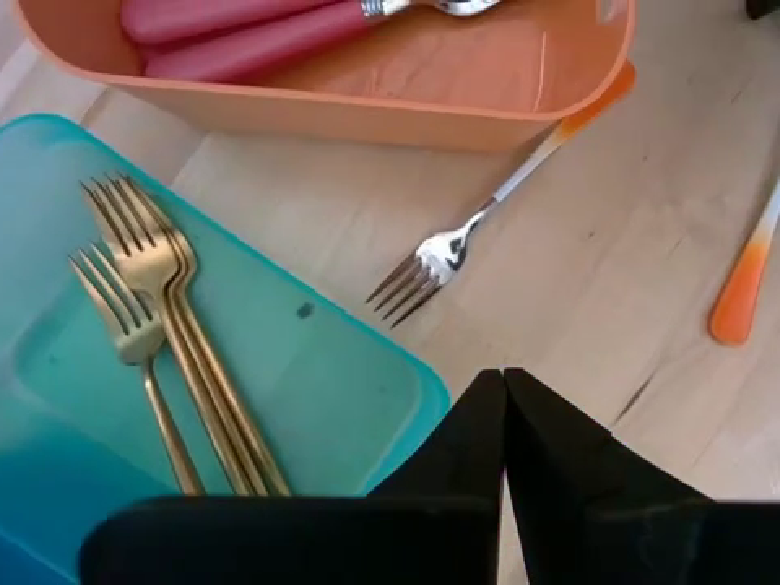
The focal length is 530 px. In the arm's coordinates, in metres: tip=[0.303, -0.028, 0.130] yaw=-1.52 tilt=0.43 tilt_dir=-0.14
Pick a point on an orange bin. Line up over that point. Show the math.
Orange bin: at (462, 112)
Spot straight below the gripper: (447, 360)
Error right in the picture ≈ -0.001 m
Error up in the picture ≈ 0.084 m
Picture right, in the arm's axes = (cos(yaw), sin(yaw)) = (cos(-1.52), sin(-1.52)) = (0.051, -0.999)
Picture up, in the arm's axes = (-sin(yaw), cos(yaw)) = (0.999, 0.051)
Move = error right * picture right + error up * picture up = -0.001 * (0.051, -0.999) + 0.084 * (0.999, 0.051) = (0.084, 0.005) m
Target = tip + move = (0.303, -0.028) + (0.084, 0.005) = (0.387, -0.023) m
Distance to move = sqrt(0.084^2 + 0.005^2) = 0.084 m
Already lined up (within 0.02 m)? 0.084 >= 0.02, so no
